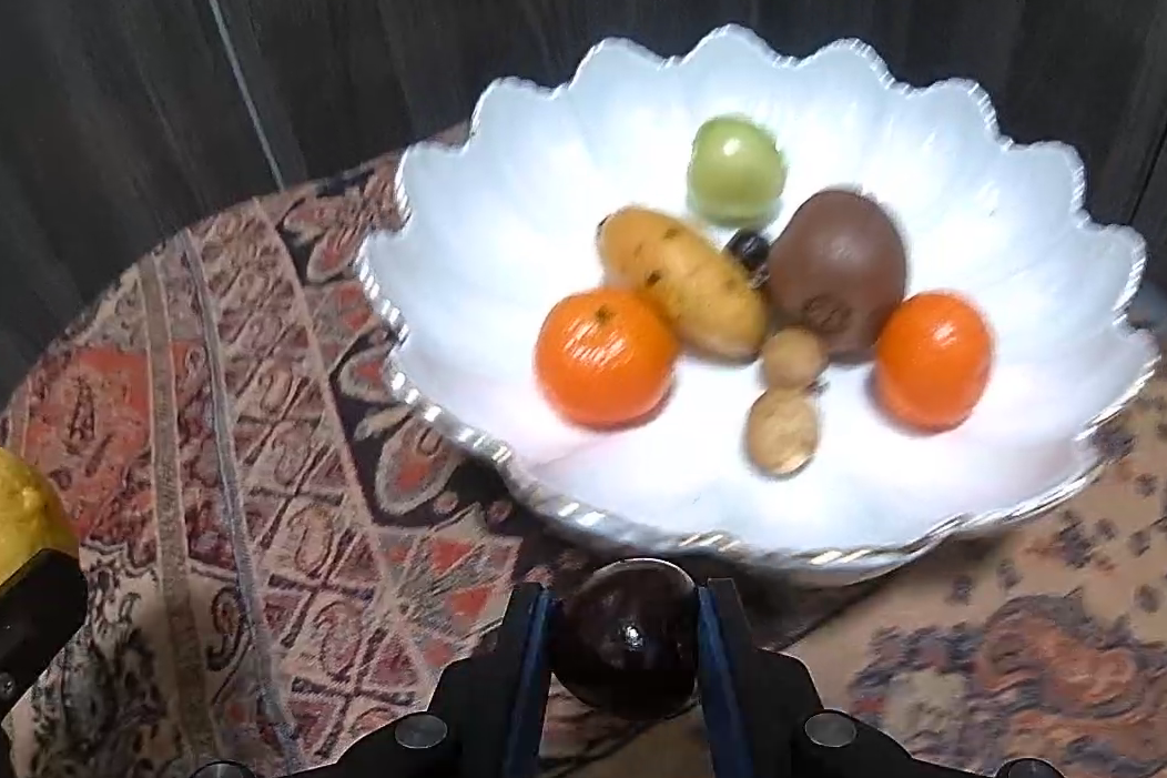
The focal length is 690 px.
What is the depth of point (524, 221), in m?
0.292
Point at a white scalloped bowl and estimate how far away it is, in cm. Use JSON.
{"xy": [501, 213], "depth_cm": 28.5}
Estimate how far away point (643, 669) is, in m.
0.109
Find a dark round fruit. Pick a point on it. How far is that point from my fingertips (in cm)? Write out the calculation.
Where the fingertips would meet: at (627, 609), depth ≈ 12.9 cm
Dark round fruit: at (629, 640), depth ≈ 11.0 cm
Forward = object depth - fingertip depth = 11.0 - 12.9 = -1.9 cm
Right of the fingertips ≈ 0.0 cm
Down from the fingertips ≈ 0.0 cm
Straight-line distance = √(forward² + right² + down²) = √((-1.9)² + 0.0² + 0.0²) = 1.9 cm
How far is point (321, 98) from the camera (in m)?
0.419
